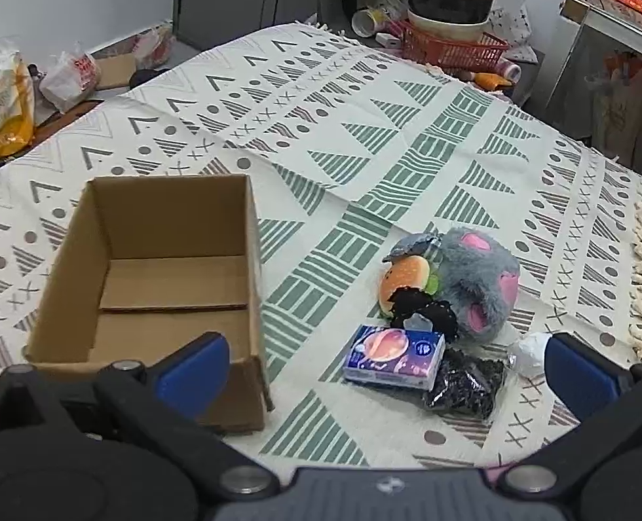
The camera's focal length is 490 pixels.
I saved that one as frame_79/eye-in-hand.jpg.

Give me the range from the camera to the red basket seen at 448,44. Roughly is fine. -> 79 centimeters
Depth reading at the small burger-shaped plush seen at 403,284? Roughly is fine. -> 43 centimeters
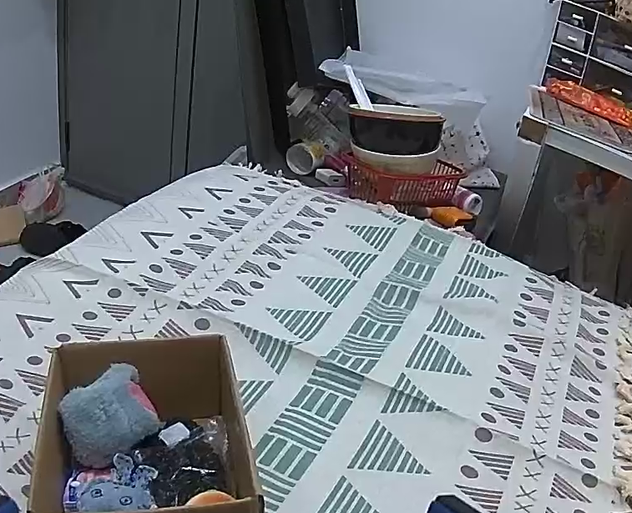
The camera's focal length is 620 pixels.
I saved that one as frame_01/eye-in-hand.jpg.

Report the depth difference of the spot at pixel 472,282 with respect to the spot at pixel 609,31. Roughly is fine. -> -18 centimeters
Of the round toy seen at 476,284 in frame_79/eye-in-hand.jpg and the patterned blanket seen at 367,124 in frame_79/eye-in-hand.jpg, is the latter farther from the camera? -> yes
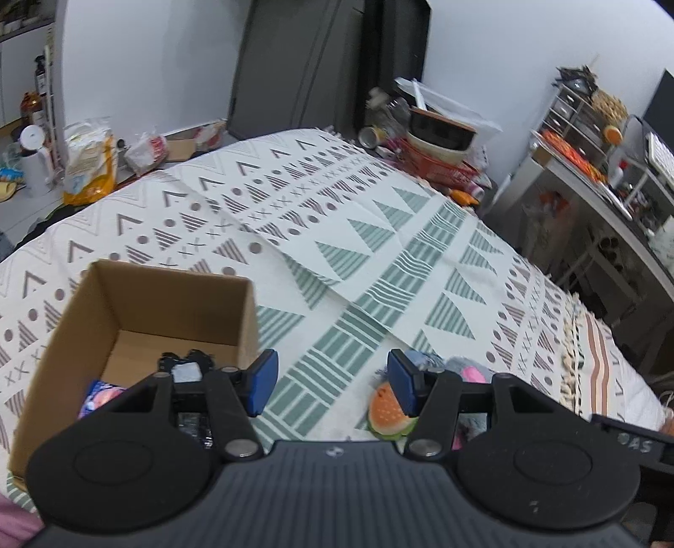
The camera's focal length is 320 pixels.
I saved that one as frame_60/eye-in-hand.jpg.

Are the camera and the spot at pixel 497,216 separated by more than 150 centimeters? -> no
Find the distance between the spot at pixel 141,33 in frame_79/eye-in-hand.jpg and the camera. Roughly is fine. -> 159 centimeters
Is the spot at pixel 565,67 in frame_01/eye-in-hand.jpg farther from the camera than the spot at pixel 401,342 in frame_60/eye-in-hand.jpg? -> yes
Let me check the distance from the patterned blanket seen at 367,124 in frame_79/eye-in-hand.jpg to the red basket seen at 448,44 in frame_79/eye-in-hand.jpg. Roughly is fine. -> 28 centimeters
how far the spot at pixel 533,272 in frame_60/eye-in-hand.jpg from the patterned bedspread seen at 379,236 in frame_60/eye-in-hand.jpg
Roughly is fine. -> 35 centimeters
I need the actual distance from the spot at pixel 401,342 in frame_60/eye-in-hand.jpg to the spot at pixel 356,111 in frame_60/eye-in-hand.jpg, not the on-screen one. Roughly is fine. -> 70 centimeters
